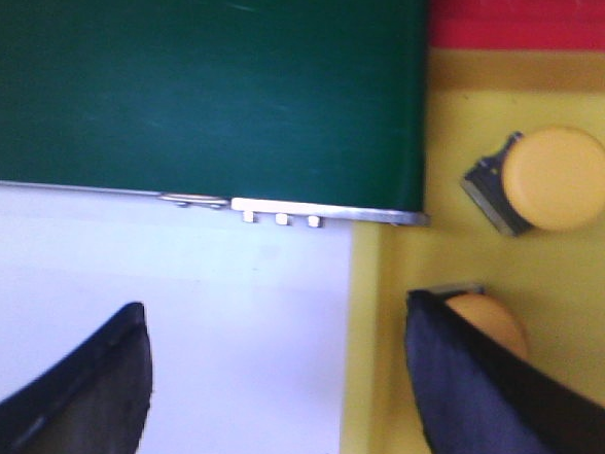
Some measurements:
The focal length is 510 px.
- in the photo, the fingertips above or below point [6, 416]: above
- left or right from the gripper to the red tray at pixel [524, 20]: right
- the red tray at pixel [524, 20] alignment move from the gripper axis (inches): 4.4 right; 2.6 up
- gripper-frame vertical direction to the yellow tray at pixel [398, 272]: down
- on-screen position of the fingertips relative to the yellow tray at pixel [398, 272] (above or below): below
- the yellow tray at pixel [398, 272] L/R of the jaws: right
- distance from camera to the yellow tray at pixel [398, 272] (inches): 10.6
